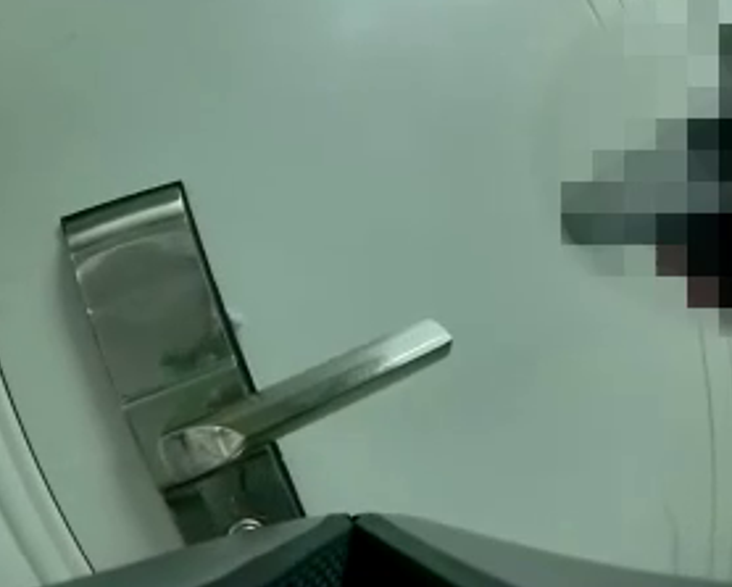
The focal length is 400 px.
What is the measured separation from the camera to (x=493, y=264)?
274mm

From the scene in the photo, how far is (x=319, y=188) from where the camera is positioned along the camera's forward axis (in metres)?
0.228

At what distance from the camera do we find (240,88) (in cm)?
21.2

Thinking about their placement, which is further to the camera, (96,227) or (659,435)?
(659,435)

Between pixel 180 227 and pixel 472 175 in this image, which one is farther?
pixel 472 175

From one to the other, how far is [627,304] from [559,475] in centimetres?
16.6

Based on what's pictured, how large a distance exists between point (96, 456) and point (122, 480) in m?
0.018

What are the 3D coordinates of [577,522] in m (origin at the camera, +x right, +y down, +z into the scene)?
(0.188, 0.197, 0.298)

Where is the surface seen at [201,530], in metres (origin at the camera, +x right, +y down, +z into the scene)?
(-0.084, 0.124, 0.177)

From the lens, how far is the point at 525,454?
0.276 metres

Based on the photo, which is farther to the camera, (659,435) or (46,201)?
(659,435)

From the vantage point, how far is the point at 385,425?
0.770 ft

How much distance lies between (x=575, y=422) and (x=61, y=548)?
0.363 meters

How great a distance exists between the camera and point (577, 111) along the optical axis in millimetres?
321

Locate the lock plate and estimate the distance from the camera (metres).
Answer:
(143, 330), 0.177 metres

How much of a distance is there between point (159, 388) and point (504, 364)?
8.71 inches

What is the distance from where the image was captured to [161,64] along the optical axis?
194mm

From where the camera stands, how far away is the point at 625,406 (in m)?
0.327
